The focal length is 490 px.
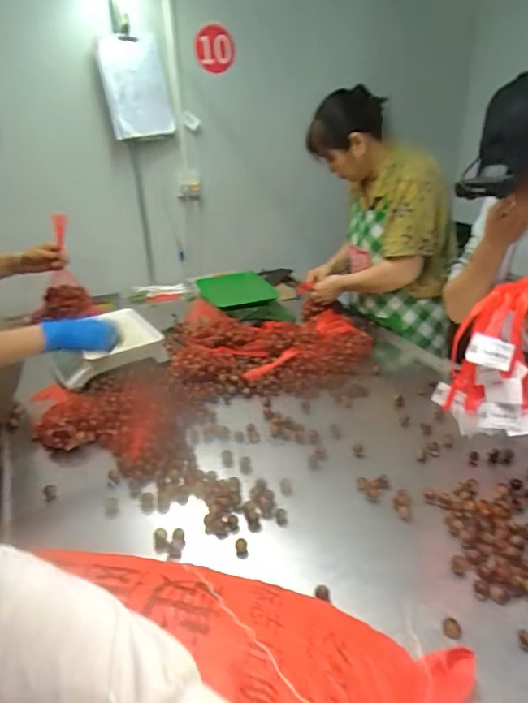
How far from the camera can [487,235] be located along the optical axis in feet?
3.07

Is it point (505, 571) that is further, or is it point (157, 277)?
point (157, 277)

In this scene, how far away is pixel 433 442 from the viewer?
0.95 metres

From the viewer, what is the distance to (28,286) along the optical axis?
51.39 inches

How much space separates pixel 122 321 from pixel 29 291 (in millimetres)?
261

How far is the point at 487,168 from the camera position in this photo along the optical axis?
835 mm

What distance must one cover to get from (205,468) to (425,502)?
39.6cm

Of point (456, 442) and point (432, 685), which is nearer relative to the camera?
point (432, 685)

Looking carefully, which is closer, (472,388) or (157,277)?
(472,388)

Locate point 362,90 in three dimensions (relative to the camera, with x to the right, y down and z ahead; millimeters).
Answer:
(241, -638, 1197)

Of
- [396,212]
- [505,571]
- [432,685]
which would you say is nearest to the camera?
[432,685]

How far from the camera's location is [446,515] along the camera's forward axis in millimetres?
798

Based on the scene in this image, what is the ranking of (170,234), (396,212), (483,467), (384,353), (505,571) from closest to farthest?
(505,571) < (483,467) < (396,212) < (384,353) < (170,234)

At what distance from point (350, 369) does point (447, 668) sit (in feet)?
2.44

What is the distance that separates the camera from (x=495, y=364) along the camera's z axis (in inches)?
28.26

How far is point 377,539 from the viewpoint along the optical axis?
77.3 centimetres

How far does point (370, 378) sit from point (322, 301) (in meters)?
0.36

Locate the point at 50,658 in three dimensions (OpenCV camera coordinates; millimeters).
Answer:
(-128, 184, 294)

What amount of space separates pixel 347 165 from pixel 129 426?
0.90 metres

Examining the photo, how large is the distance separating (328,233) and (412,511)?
1.18m

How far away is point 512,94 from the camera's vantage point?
0.81 metres

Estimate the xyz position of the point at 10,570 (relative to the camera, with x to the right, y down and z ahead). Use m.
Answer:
(-0.174, 0.150, 0.336)

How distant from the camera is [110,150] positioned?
5.613 feet
